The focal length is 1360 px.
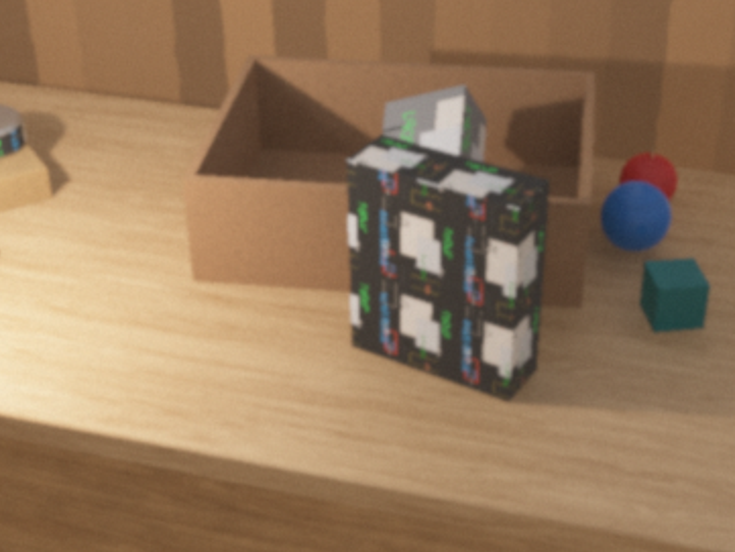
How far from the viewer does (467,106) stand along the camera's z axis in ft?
4.696

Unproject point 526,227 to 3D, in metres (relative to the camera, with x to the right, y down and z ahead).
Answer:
(0.134, -0.041, 1.151)

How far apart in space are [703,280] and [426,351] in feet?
0.923

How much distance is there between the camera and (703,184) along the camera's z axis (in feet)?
5.157

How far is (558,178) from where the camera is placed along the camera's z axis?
1583 millimetres

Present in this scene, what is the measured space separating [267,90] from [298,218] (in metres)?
0.305

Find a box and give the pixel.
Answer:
(446, 263)

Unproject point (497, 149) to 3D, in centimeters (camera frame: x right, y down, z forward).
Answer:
(15.3, -14.8, 160.7)

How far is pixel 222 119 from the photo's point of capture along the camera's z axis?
1461 millimetres

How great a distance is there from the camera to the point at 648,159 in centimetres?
149.9

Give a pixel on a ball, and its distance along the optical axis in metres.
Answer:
(636, 216), 1.404 metres

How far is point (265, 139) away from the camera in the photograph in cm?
164.6

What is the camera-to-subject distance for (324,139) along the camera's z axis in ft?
5.360

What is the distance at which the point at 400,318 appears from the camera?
1.261 metres
